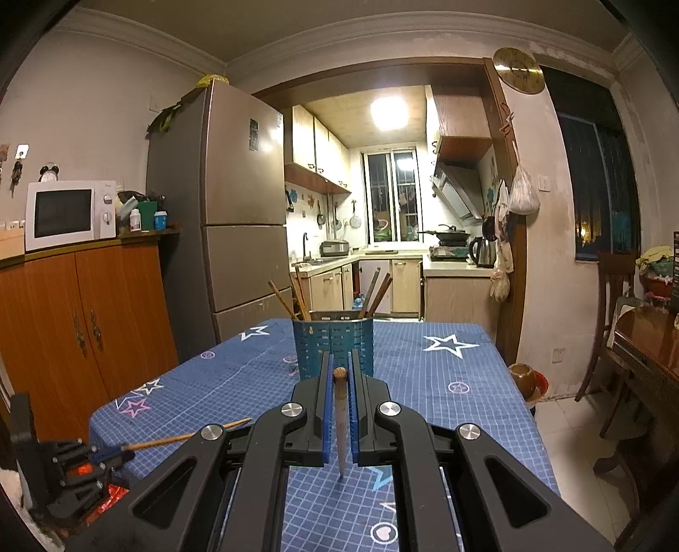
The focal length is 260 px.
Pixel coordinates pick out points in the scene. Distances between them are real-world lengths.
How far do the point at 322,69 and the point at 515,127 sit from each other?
1239 millimetres

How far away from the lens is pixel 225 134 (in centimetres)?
92.3

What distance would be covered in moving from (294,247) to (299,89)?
165.6cm

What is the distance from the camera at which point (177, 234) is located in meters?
1.004

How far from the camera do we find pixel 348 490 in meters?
0.242

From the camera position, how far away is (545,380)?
1001mm

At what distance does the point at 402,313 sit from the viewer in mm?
3188

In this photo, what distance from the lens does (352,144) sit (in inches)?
126.95

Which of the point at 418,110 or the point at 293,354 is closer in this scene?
the point at 293,354

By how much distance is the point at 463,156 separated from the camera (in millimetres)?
1729

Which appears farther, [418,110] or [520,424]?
[418,110]

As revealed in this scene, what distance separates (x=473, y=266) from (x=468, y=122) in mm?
996

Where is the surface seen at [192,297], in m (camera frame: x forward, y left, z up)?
(1.023, 0.640, -0.035)

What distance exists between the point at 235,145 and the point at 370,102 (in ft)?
5.759

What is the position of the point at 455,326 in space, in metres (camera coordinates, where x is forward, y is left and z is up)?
(0.762, -0.372, -0.117)

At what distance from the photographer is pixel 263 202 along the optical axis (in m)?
1.212

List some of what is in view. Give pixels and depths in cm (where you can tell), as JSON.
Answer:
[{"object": "orange cabinet", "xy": [85, 330]}, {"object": "grey fridge", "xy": [220, 237], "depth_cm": 98.4}, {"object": "white microwave", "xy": [67, 214]}, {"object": "wooden chair", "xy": [611, 306]}, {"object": "round clock", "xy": [518, 70]}]
